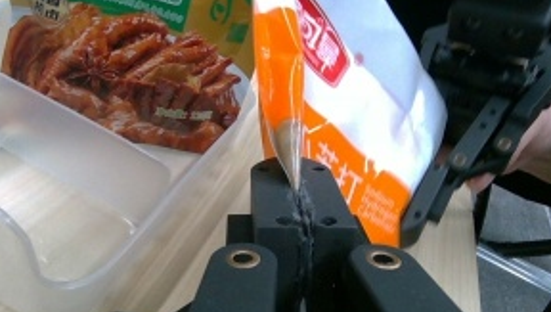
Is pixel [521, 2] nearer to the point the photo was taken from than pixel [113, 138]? yes
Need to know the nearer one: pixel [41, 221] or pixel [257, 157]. pixel [41, 221]
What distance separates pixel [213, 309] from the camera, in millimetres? 59 mm
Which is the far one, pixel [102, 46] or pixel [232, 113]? pixel [232, 113]
